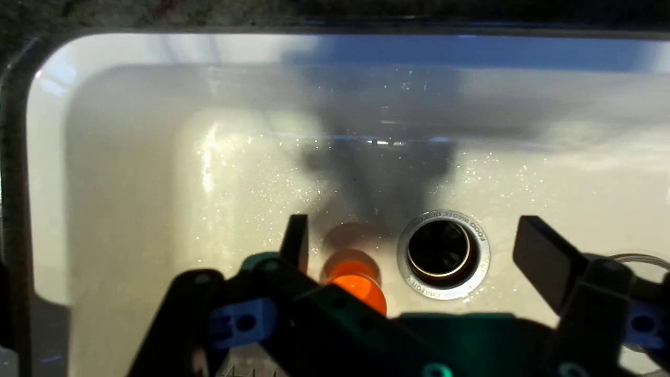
What would you say the width of the drain at [443, 245] is?

11.2cm.

